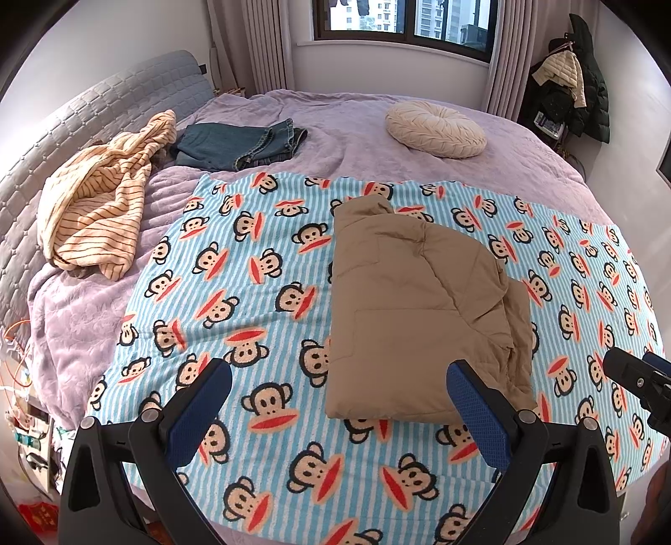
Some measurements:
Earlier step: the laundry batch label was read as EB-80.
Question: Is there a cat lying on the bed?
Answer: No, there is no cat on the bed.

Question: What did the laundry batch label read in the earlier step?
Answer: EB-80

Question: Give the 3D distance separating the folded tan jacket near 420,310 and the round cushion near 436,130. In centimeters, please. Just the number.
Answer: 65.7

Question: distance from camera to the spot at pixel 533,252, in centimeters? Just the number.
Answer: 48.8

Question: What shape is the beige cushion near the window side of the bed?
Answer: The cushion is round.

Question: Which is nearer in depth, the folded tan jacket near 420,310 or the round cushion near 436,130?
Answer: folded tan jacket

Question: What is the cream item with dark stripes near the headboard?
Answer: A striped piece of clothing

